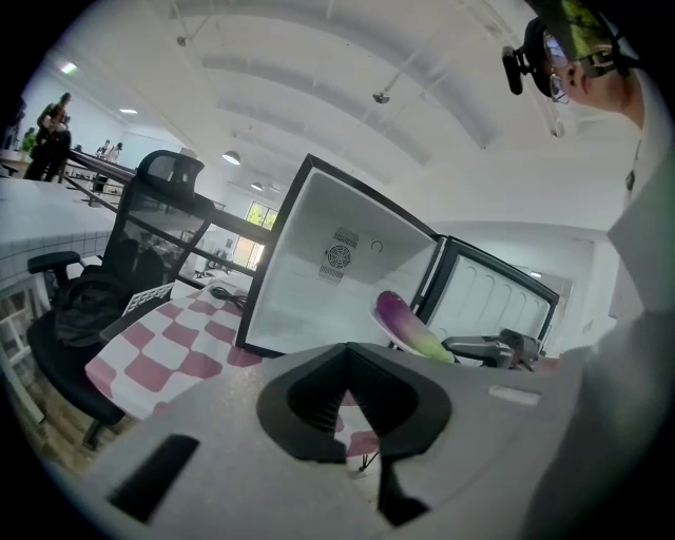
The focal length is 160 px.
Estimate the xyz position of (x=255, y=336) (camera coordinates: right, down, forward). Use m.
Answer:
(-0.213, 0.171, 0.355)

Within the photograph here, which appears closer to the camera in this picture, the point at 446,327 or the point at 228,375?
the point at 228,375

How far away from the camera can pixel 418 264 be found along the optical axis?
455 millimetres

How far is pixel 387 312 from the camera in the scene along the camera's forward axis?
8.76 inches

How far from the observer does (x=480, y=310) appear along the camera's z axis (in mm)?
343

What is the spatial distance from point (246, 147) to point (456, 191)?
213.01 inches

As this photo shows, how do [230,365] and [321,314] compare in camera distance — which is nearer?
[230,365]

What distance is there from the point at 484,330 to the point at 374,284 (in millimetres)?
406

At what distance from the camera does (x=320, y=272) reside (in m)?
0.569

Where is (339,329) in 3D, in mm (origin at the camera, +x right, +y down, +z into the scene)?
(-6, 233, 587)

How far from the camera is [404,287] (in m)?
0.480

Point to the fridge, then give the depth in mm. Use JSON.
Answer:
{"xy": [339, 275], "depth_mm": 591}

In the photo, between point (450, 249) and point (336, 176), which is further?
point (450, 249)

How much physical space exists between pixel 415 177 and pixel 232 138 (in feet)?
16.738

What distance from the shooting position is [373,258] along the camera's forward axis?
24.09 inches

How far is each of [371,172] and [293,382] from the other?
4.792 meters

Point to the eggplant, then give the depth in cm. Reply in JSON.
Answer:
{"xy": [406, 325], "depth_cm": 19.0}

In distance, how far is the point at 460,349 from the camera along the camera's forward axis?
0.180m

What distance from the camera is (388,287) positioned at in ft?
1.829
